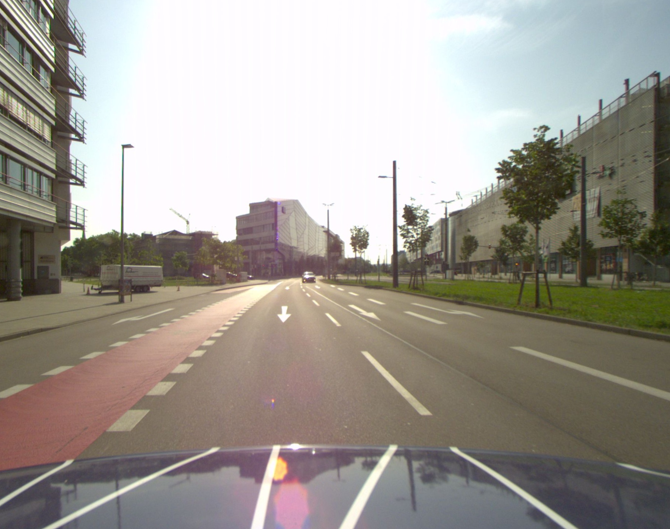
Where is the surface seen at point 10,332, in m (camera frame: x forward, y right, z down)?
(8.22, -9.13, 1.91)

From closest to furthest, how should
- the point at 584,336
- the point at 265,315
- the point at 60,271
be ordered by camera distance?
the point at 584,336
the point at 265,315
the point at 60,271

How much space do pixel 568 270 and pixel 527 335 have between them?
65.0 meters

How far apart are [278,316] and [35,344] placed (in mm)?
7400

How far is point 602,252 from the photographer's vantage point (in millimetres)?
55802

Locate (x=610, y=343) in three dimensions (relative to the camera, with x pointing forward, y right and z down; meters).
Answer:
(8.24, 5.57, 1.65)

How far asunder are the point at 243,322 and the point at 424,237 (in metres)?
16.2

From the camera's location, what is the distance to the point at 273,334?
894cm

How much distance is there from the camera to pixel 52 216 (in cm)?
1818

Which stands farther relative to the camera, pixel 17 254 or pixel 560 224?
pixel 560 224

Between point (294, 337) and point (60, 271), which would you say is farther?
point (60, 271)

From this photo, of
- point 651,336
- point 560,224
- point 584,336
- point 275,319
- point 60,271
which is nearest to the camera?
point 651,336

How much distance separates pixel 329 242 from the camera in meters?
46.8

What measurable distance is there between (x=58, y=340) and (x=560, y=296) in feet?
79.9

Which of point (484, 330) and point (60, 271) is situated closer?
point (484, 330)

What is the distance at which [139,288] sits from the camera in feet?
79.5

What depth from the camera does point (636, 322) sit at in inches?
437

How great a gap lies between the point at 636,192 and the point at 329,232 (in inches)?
1472

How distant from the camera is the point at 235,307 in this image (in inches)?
621

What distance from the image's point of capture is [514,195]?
1414cm

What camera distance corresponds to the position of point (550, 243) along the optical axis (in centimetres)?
6563

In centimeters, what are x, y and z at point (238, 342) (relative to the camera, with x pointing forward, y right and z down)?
(788, -234, 186)

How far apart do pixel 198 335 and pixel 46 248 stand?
20651mm
